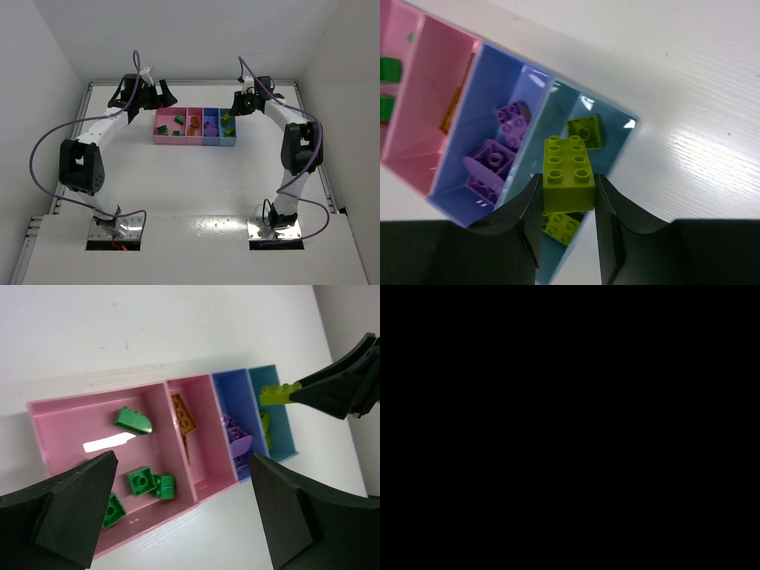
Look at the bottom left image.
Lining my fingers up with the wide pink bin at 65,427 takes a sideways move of 15 cm left.
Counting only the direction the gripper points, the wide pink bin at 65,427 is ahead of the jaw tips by 11 cm.
